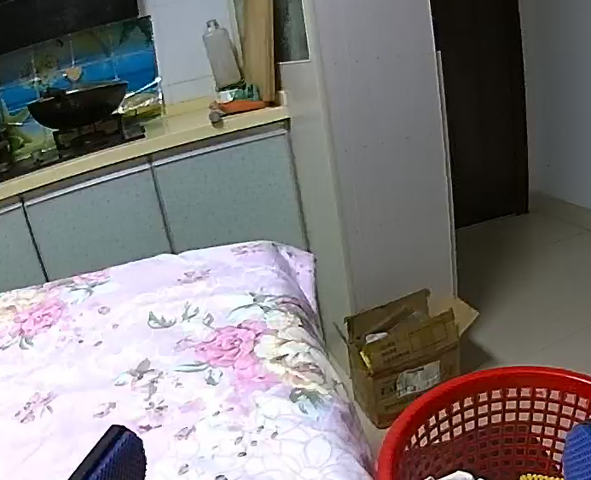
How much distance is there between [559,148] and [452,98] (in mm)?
583

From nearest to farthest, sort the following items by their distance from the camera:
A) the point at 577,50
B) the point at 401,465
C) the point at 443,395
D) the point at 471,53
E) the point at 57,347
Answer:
1. the point at 401,465
2. the point at 443,395
3. the point at 57,347
4. the point at 577,50
5. the point at 471,53

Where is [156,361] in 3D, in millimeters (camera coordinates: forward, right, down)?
(472, -132, 111)

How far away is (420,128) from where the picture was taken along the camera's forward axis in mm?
1246

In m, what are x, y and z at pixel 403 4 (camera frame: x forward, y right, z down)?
(1.138, 0.241, -0.561)

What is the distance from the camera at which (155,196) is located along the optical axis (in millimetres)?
1363

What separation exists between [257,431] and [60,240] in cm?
113.6

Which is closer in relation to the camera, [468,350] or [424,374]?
[424,374]

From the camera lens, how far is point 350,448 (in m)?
0.334

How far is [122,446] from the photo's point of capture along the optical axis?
99mm

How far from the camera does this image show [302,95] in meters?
1.266

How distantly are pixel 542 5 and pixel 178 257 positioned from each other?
215.7 centimetres

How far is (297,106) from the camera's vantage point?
1318 millimetres

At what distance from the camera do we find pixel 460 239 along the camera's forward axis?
2292 mm

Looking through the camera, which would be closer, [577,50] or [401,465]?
[401,465]

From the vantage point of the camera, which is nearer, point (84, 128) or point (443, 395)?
point (443, 395)

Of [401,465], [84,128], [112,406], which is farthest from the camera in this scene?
[84,128]

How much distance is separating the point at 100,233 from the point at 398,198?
783 mm

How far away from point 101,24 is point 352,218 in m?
1.092

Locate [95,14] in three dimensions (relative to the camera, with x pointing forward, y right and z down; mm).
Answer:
(1557, -682, -756)

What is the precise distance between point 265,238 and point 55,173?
0.617 metres

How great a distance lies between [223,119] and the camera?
136.4 centimetres

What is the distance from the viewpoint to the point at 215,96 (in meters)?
1.851
